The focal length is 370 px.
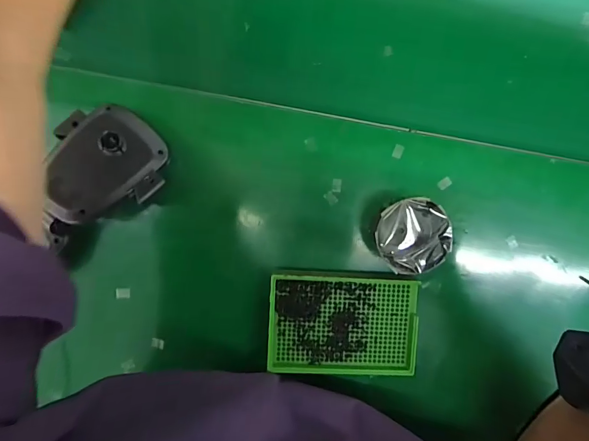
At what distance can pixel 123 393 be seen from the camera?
8.48 inches

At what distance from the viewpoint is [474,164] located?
1.131 ft

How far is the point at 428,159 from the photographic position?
34.6cm

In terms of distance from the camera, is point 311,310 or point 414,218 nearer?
point 414,218

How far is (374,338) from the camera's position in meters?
0.350

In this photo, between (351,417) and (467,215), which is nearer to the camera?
(351,417)

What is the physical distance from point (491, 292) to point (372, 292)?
0.404 feet

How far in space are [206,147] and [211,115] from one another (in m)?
0.030

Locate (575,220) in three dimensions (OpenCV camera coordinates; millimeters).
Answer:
(281, 0, 348)

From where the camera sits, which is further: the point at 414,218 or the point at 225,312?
the point at 225,312

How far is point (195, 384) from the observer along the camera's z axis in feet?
0.860

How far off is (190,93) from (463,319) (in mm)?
345

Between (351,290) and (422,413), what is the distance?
151 millimetres

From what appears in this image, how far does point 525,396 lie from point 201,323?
321 mm

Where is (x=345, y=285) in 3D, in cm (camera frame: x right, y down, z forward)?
(4.9, 6.1, 34.7)

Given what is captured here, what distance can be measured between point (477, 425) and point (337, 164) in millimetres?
286

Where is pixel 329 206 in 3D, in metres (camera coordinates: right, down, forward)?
(0.035, -0.014, 0.355)

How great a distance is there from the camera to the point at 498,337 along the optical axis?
1.149ft

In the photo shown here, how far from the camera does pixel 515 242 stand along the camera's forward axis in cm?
34.8

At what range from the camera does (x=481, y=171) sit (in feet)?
1.138

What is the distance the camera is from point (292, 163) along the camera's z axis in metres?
0.358
